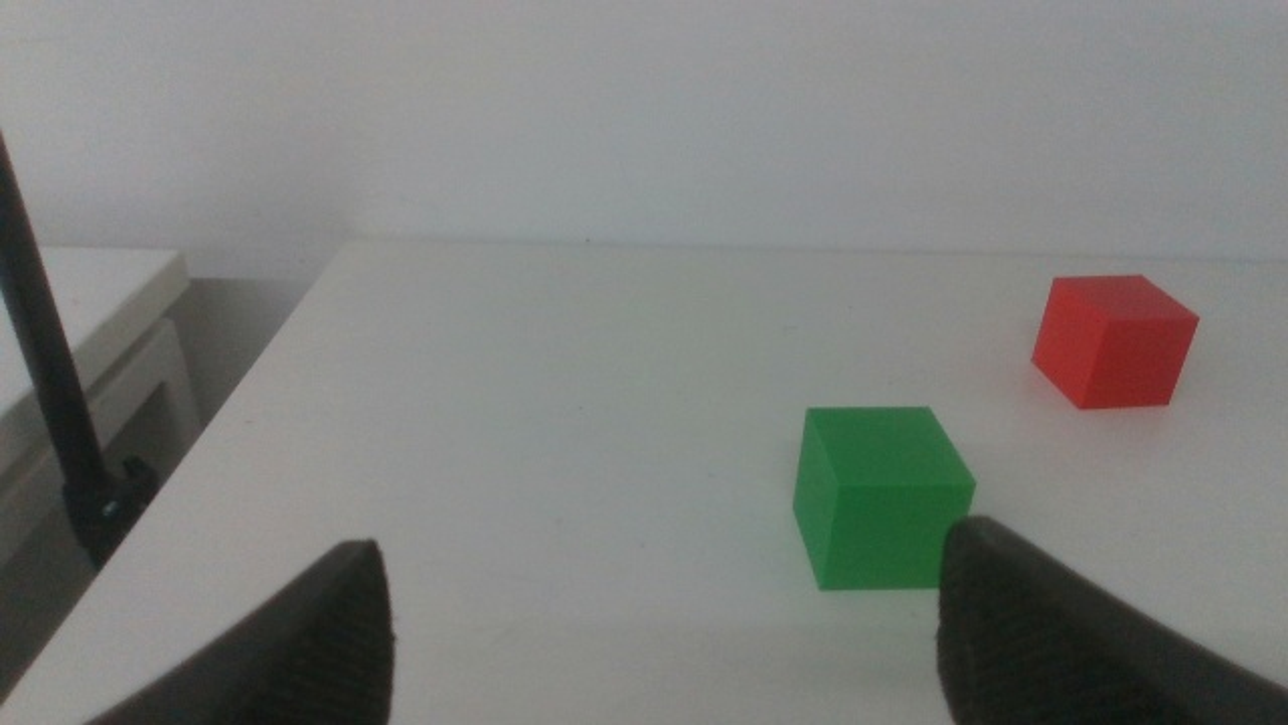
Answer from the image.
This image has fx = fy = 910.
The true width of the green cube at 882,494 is 7.3 centimetres.
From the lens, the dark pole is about 41.7 centimetres away.
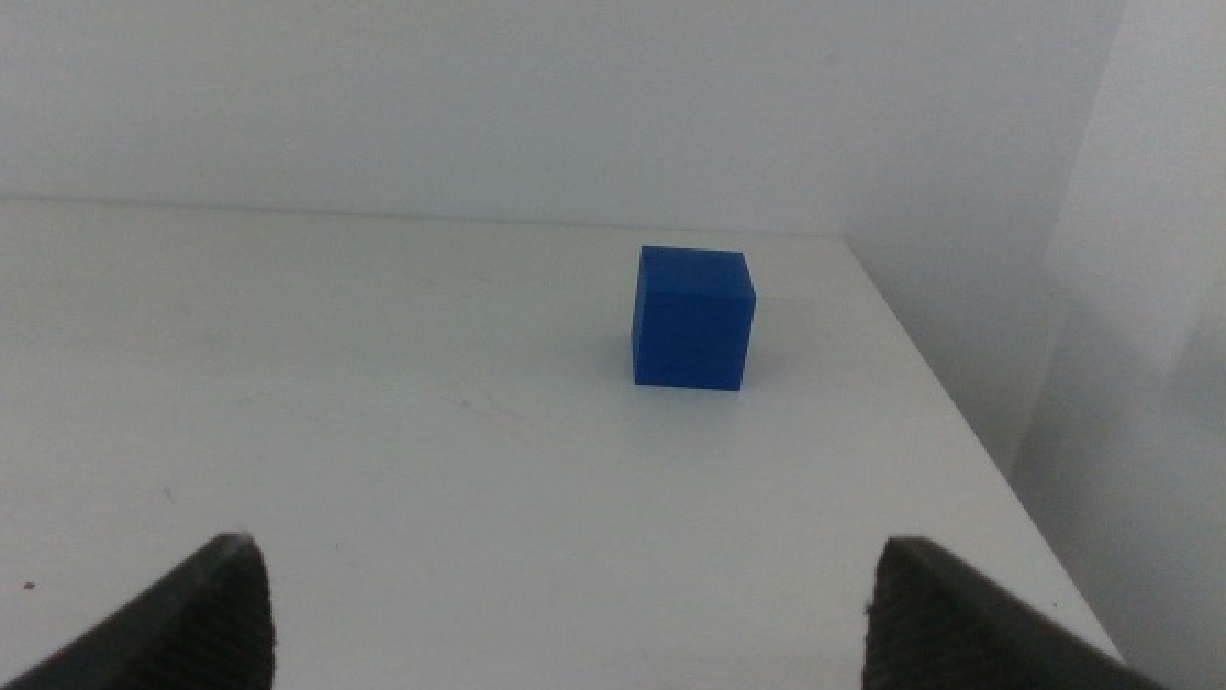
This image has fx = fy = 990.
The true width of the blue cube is 5.3 centimetres.
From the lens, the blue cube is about 45.0 centimetres away.
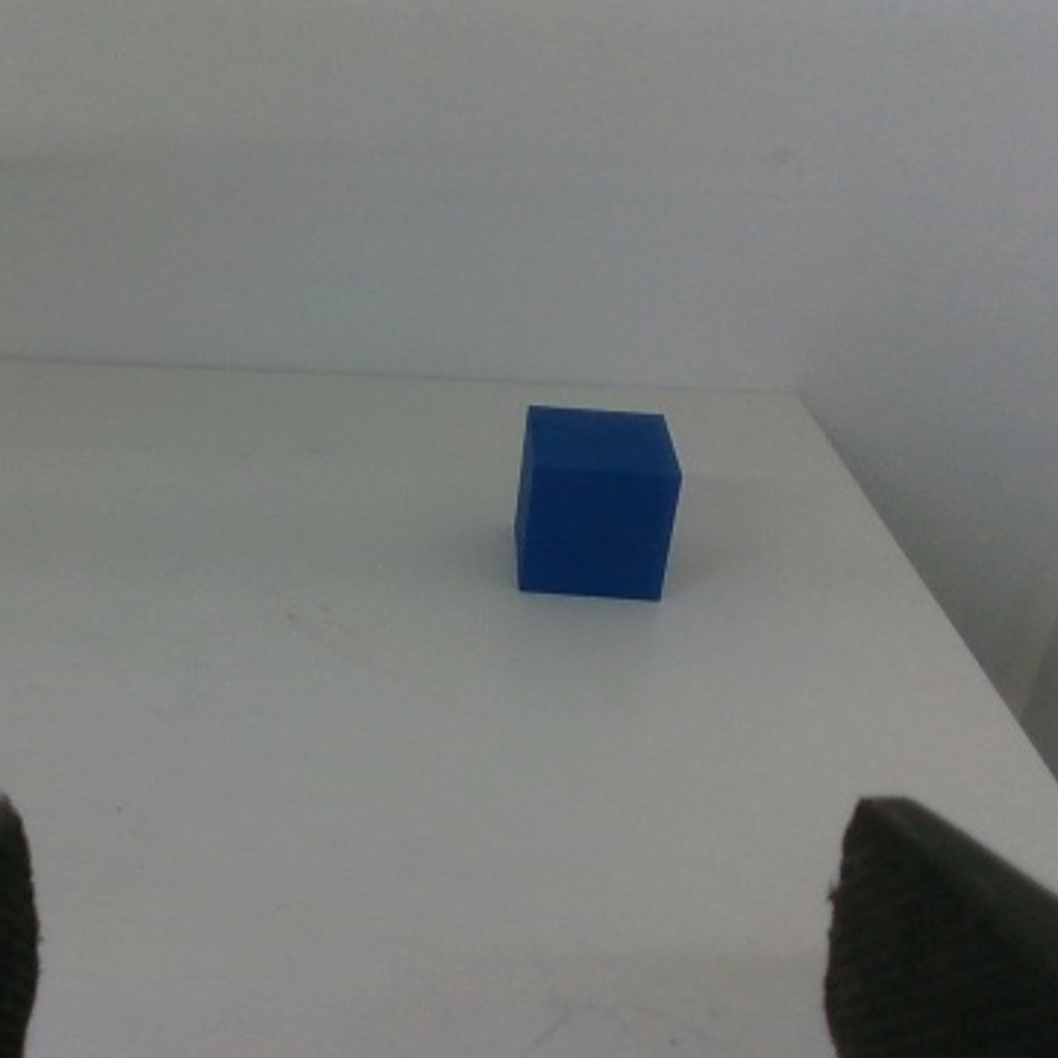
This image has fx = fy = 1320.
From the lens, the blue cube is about 45.0 centimetres away.
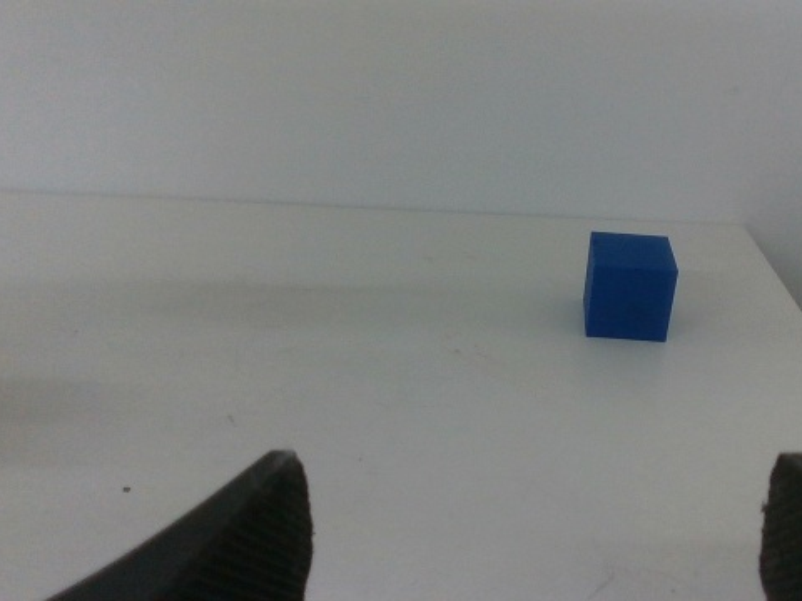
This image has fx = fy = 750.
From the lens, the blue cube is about 45.1 centimetres away.
